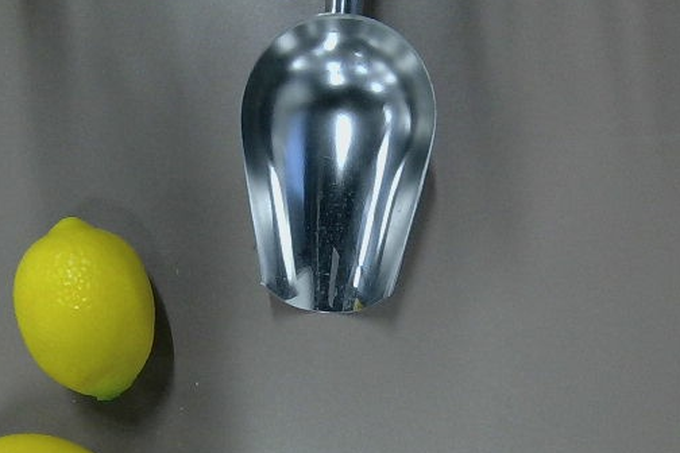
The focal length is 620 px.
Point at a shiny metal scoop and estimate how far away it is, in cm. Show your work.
Location: (337, 112)
Opposite edges: (244, 148), (431, 148)
Apparent size = 431 - 244 = 187 px
Physical size ≈ 9.5 cm
Depth = focal length × physical size / apparent size = 620 × 9.5 / 187 = 31.5 cm
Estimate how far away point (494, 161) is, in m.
0.349
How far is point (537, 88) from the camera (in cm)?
34.8
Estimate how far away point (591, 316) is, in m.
0.350
